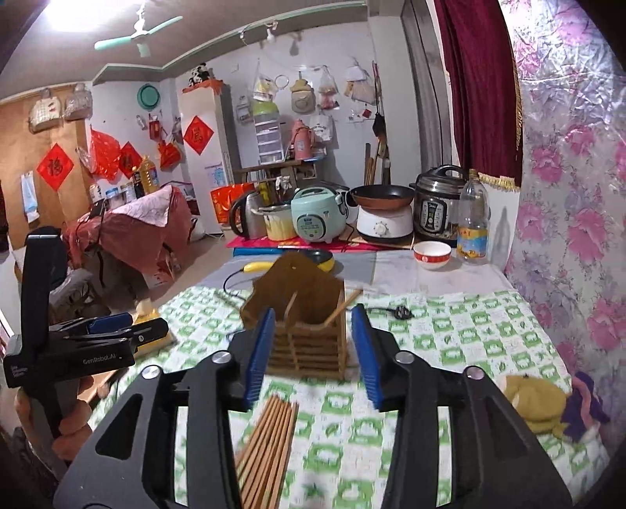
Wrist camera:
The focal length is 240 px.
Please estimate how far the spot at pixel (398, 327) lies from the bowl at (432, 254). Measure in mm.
313 mm
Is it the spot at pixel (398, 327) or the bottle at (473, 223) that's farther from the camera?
the bottle at (473, 223)
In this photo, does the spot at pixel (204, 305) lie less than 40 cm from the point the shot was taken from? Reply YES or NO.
NO
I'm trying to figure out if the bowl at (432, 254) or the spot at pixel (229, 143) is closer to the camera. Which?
the bowl at (432, 254)
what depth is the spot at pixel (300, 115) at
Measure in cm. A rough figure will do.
217 cm
